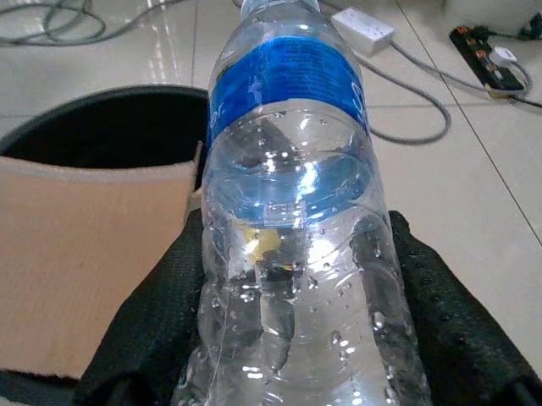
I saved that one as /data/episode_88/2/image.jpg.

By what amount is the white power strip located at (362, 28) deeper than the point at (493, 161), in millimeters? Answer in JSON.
{"result_mm": 170}
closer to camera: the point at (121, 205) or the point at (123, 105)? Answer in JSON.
{"result": "point at (121, 205)"}
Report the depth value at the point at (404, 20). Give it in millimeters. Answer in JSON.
{"result_mm": 906}
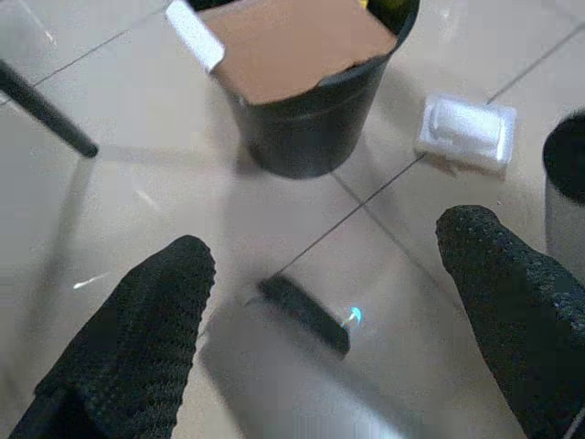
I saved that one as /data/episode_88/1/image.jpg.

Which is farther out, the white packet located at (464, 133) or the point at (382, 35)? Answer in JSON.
{"result": "white packet located at (464, 133)"}
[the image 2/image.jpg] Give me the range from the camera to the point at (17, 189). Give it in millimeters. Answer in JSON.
{"result_mm": 244}
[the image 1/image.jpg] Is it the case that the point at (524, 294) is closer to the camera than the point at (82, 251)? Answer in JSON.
{"result": true}
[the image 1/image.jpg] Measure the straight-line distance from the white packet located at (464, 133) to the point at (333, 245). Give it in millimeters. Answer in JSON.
{"result_mm": 278}
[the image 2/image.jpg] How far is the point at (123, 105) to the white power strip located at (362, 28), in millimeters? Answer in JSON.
{"result_mm": 688}
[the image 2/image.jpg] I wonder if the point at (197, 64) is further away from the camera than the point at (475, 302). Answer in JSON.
{"result": true}
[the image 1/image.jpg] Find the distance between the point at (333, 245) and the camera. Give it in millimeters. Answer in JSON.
{"result_mm": 581}
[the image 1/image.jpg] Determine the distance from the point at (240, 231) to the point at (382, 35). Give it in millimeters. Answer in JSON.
{"result_mm": 345}
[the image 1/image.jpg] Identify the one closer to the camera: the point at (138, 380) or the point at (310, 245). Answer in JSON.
{"result": "point at (138, 380)"}
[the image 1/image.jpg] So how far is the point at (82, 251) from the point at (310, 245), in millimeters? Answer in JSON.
{"result_mm": 358}
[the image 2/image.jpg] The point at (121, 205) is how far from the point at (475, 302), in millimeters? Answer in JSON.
{"result_mm": 230}
